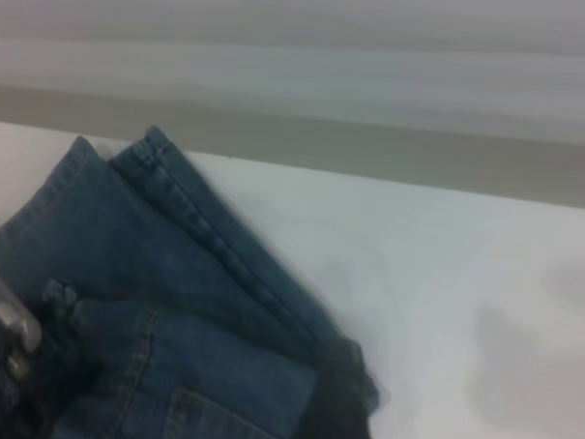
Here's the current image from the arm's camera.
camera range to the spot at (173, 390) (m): 0.400
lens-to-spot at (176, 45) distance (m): 0.506
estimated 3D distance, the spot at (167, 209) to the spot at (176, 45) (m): 0.144
